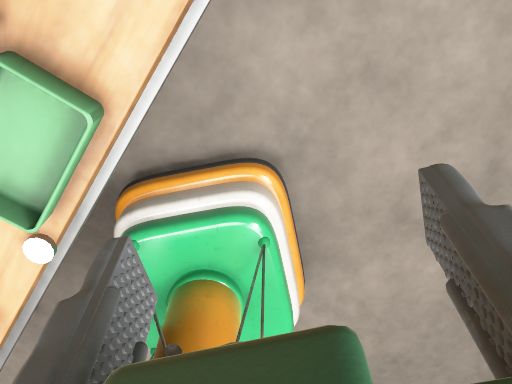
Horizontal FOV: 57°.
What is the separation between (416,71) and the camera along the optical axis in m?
1.166

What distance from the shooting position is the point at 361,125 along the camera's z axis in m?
1.230

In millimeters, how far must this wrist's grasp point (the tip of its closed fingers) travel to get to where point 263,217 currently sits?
897

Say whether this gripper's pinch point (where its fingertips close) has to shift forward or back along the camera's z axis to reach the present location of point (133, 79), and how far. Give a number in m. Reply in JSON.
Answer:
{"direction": "forward", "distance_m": 0.227}

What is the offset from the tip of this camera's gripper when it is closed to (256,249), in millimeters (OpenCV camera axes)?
(-6, 113, 891)

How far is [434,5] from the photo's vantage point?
109.9 cm

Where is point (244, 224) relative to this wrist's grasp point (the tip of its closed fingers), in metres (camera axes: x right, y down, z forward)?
(-0.033, 0.056, 0.866)

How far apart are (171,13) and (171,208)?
0.764 metres

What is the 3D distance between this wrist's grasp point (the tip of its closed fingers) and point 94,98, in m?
0.290

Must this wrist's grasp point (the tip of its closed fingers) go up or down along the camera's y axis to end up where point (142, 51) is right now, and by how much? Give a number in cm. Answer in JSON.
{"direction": "up", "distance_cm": 12.7}

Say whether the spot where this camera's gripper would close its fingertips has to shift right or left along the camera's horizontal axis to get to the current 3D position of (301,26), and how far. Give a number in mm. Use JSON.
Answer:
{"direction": "right", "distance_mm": 102}

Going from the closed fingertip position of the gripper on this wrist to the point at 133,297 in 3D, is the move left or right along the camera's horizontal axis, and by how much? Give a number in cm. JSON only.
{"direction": "left", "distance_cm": 4.6}

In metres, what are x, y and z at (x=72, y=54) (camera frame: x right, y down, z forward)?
(-0.147, -0.110, 0.376)

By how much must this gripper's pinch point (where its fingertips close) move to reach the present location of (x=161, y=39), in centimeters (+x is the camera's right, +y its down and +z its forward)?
(-8.2, -13.6, 21.3)

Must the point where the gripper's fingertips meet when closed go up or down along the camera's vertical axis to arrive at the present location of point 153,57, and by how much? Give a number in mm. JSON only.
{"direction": "up", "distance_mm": 123}

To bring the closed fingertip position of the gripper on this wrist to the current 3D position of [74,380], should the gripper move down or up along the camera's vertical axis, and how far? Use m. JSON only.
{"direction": "down", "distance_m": 0.026}

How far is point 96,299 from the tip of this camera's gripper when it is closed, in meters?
0.061

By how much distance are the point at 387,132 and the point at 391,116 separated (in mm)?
44

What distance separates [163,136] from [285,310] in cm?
55.1

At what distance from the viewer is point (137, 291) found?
15.1cm
